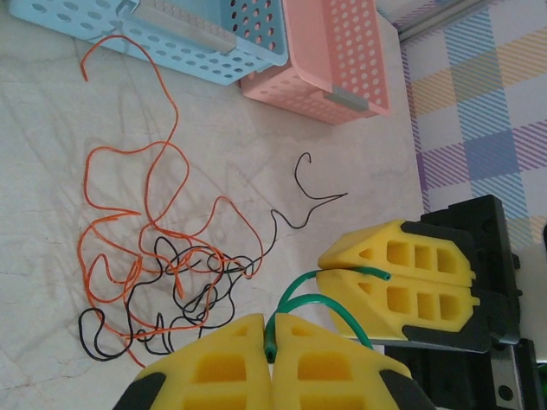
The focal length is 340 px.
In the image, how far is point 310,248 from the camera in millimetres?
422

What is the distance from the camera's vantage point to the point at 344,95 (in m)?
0.38

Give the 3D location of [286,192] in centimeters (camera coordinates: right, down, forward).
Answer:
(1.6, -1.5, 40.8)

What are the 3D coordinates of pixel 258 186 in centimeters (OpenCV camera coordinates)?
(-1.7, -2.0, 37.6)

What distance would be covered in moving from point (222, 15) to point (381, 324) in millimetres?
361

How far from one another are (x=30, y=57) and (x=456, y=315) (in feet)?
1.00

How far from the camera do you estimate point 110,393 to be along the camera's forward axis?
0.24 m

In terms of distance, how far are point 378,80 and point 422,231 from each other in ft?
1.25

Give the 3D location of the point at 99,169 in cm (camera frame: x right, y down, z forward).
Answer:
(-13.4, -2.8, 25.8)

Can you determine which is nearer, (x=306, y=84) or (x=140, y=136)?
(x=140, y=136)

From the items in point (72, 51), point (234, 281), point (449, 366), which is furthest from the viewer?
point (234, 281)

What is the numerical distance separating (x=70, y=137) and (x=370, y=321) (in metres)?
0.24

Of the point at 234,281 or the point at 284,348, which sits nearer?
the point at 284,348

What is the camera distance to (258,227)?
1.199ft

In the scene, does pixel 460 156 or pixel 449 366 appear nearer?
pixel 449 366

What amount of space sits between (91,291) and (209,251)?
107 mm

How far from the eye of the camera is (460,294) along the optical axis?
0.14 meters

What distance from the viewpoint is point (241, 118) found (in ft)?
1.23

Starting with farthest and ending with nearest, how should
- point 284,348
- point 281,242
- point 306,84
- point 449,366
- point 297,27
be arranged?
point 297,27
point 281,242
point 306,84
point 449,366
point 284,348

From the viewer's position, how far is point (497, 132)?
27.10 inches

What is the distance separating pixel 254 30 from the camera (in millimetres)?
339

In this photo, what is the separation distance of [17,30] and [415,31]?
0.80 m

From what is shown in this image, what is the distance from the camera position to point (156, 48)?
27.7 centimetres
